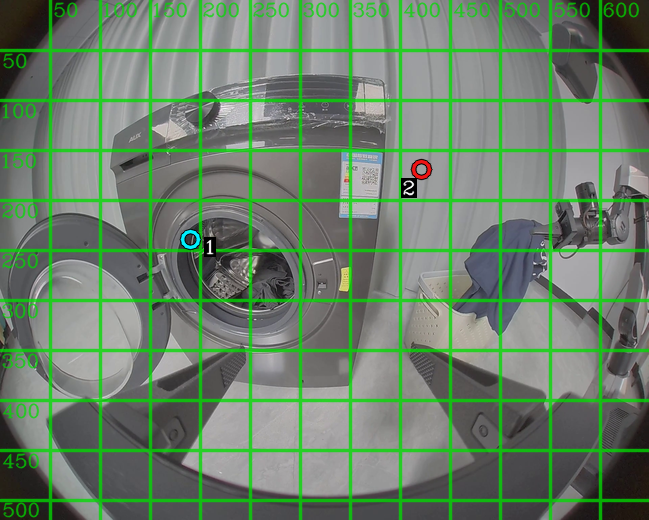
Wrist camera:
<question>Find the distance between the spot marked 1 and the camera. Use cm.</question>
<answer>Roughly 36.7 centimeters</answer>
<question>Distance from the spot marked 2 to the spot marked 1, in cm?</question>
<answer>Roughly 95.9 centimeters</answer>
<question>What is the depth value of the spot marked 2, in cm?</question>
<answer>Roughly 72.6 centimeters</answer>
